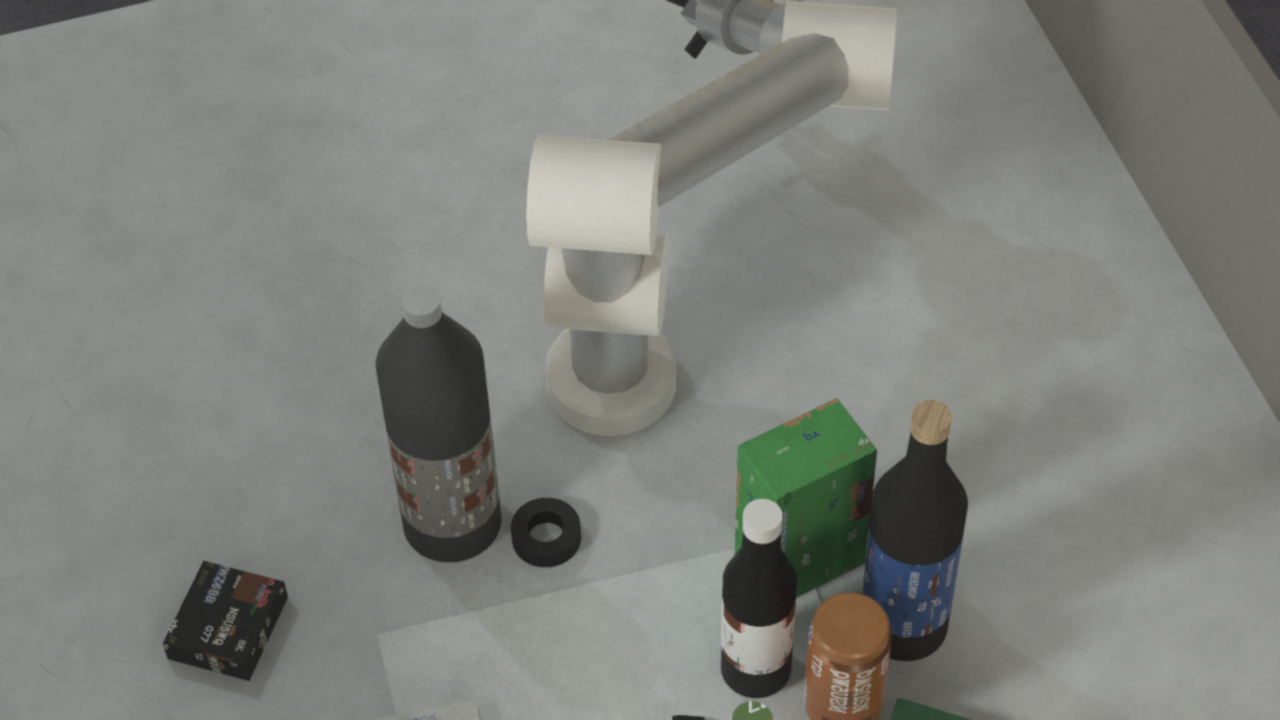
Say the depth of the bottle seen at 917,537. Answer in m. Leave out the unit. 1.88
Estimate the camera's range to the box seen at 813,490. Answer in m. Leave out the unit. 1.94
Compute the depth of the spot at 890,533 in camera coordinates. Answer in m. Leave out the unit. 1.89
